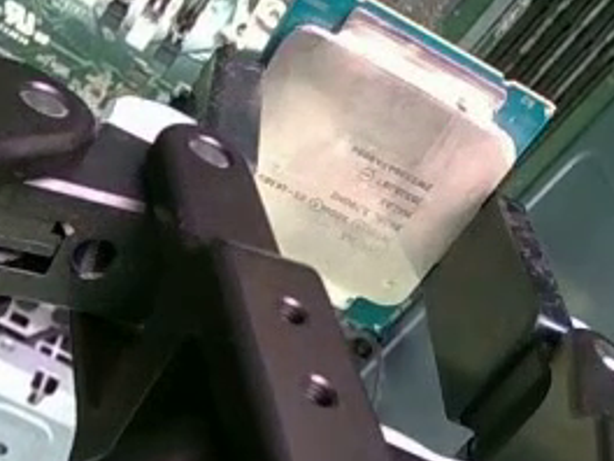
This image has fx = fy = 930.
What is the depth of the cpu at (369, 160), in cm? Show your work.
True size ≈ 4.2 cm
Opposite edges: (259, 94), (470, 221)
Size in pixels = √((470 - 259)² + (221 - 94)²) = 246 px
Distance = focal length × true size / size in pixels = 930 × 4.2 / 246 = 15.9 cm
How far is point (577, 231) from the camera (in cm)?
30.5
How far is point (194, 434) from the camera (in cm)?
8.1
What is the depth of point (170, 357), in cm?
9.2
